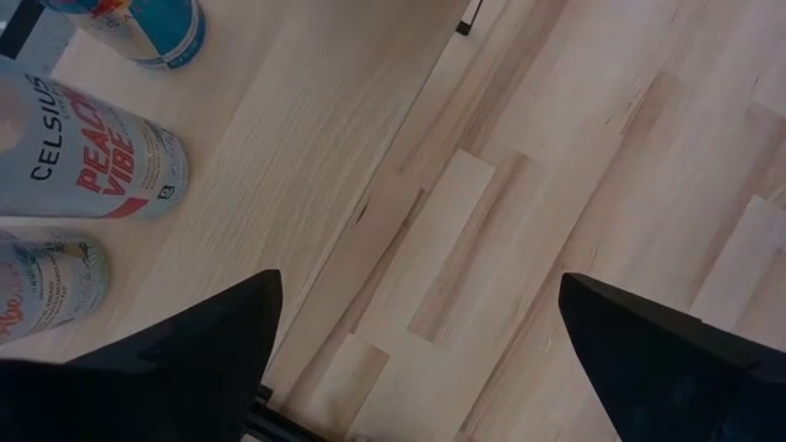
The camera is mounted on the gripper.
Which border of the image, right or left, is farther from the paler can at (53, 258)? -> Right
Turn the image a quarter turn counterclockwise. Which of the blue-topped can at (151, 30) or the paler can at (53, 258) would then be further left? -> The blue-topped can
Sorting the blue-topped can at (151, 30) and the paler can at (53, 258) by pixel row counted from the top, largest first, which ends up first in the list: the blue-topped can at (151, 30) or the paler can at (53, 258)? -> The paler can
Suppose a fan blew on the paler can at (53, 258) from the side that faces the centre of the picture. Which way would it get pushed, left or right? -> Left
